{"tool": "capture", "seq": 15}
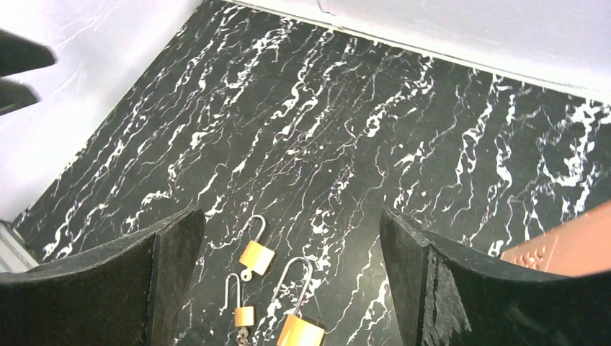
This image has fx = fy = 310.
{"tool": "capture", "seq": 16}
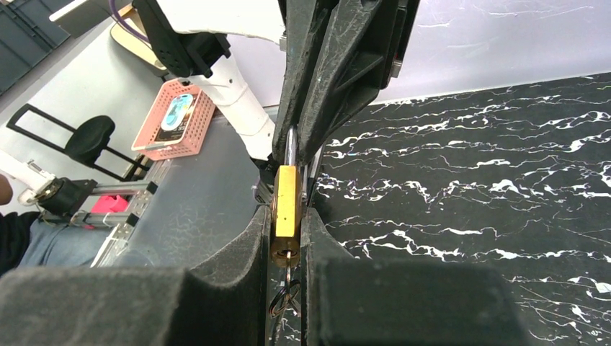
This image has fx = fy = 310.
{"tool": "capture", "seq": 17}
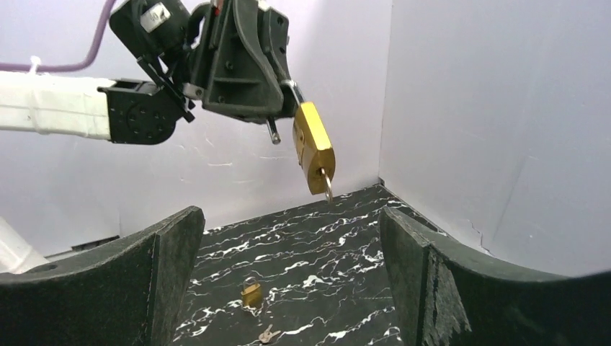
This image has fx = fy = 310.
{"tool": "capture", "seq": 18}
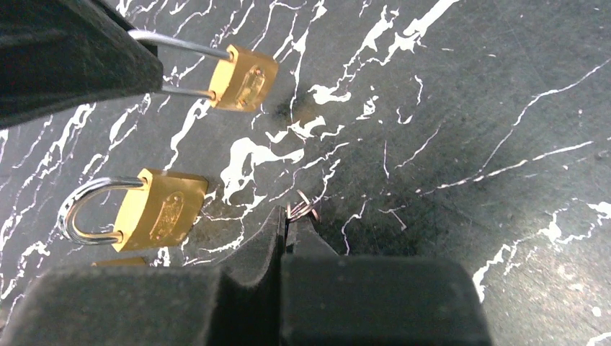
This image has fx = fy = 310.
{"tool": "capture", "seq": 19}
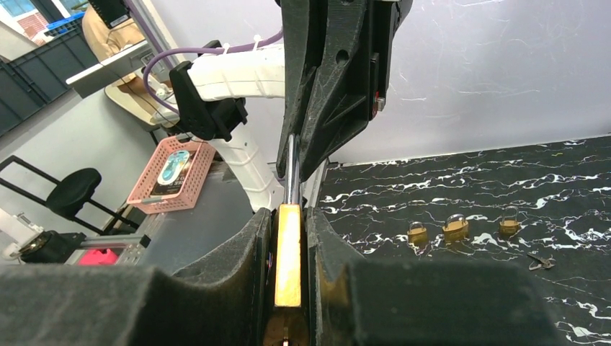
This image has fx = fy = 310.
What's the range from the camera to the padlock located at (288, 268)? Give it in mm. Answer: 106
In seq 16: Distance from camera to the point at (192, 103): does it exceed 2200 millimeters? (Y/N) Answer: N
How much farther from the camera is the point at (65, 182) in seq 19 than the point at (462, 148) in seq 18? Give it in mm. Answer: 1633
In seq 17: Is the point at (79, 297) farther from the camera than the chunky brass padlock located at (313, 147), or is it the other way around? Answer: chunky brass padlock located at (313, 147)
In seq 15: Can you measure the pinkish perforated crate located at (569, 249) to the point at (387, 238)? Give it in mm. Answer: 218
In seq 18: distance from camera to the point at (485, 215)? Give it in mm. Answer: 123
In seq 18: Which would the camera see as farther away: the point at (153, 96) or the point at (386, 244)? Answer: point at (153, 96)
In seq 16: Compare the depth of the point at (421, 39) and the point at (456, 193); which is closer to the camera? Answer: point at (456, 193)
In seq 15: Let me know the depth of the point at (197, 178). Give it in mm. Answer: 594
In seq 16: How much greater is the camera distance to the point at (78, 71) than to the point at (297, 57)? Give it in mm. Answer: 2001
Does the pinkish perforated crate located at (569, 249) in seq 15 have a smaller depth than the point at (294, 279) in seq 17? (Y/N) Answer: Y
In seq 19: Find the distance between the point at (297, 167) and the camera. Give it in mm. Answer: 181
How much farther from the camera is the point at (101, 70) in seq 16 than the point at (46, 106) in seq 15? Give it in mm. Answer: 1644
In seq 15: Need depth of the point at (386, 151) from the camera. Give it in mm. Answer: 529
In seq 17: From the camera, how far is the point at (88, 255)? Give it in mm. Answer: 88
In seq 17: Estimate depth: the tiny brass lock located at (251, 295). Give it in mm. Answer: 562
